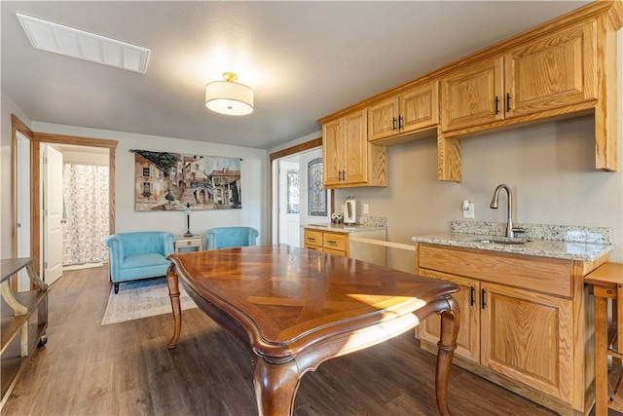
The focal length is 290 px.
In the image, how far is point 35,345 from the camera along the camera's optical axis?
2.09 metres

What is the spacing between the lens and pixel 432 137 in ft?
9.00

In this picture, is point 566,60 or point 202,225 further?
point 202,225

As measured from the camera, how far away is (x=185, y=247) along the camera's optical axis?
15.6 feet

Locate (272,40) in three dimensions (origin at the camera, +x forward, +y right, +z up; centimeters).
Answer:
(193, -27, 113)

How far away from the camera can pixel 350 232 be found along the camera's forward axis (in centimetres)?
302

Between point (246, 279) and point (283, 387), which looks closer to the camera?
point (283, 387)

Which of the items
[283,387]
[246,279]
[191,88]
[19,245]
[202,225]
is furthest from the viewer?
[202,225]

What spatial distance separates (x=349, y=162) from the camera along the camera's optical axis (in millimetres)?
3307

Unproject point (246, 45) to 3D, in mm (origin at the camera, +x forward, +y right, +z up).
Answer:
(1983, -450, 1130)

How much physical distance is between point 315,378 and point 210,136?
408cm

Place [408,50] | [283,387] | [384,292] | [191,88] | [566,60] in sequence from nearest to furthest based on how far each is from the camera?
[283,387], [384,292], [566,60], [408,50], [191,88]

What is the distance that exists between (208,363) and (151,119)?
314 centimetres

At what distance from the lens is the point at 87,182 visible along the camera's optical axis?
541cm

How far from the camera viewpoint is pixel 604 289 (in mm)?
1384

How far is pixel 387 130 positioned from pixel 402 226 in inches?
40.3

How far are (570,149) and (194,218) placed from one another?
497cm

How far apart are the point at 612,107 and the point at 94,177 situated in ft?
23.1

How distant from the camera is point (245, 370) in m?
1.98

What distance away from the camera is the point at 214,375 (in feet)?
6.31

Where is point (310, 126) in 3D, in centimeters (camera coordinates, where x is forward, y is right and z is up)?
(407, -2, 117)

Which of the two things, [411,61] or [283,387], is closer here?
[283,387]

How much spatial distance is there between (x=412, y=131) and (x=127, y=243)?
13.5 ft
